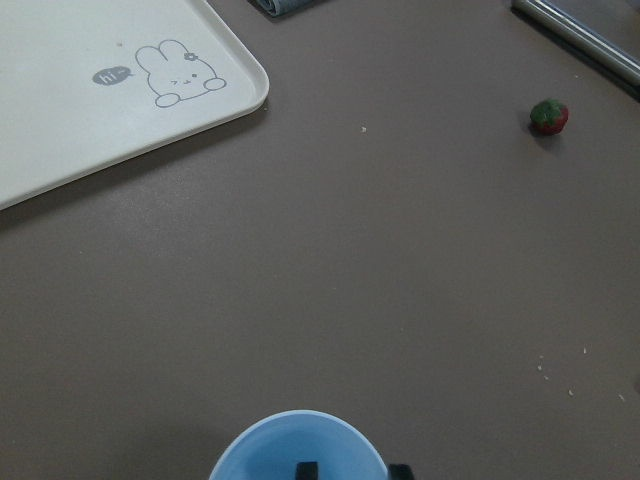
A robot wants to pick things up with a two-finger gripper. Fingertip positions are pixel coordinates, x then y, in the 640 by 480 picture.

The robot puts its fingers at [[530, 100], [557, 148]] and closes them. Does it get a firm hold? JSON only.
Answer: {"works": true}

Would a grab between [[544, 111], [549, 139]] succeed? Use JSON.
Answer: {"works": true}

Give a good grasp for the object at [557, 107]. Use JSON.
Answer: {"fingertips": [[521, 105], [566, 142]]}

